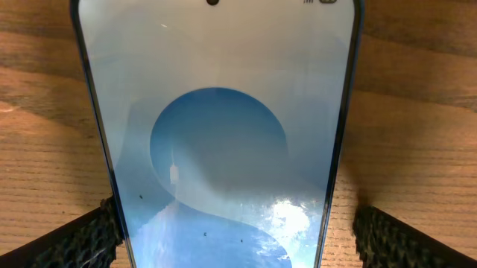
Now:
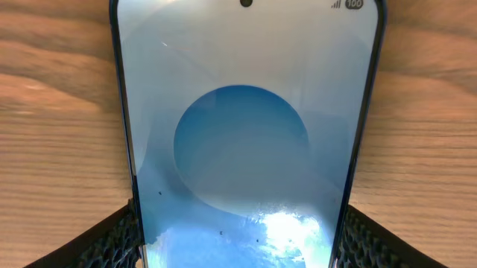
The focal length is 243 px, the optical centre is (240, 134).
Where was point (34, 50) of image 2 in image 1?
[2, 70]
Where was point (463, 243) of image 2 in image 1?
out of view
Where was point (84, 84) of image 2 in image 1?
[61, 107]
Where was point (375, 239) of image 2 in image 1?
on the gripper
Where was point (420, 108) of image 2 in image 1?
[436, 135]
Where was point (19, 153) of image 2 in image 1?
out of view
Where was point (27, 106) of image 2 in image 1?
out of view
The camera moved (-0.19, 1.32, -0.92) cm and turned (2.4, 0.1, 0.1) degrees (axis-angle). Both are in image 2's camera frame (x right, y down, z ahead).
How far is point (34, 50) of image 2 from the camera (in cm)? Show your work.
Same point in image 1: (2, 70)
Lens distortion: small
Corrected for the turn = (2, 70) rotated by (-2.4, -0.1, -0.1) degrees = (3, 81)
Shift in x = 3 - 34 = -31 px
Pixels from centre = 3 - 240 = -237 px
Depth = (focal length * move right - pixels from centre * move ahead) / shift = (243 * (-0.19) - (-237) * (-0.92)) / (-31) = (-46.17 - 218.04) / (-31) = -264.21 / (-31) = 8.5 cm
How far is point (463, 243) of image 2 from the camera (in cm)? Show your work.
Same point in image 1: out of view, so can't triangulate
Estimated depth ~ 10.9 cm
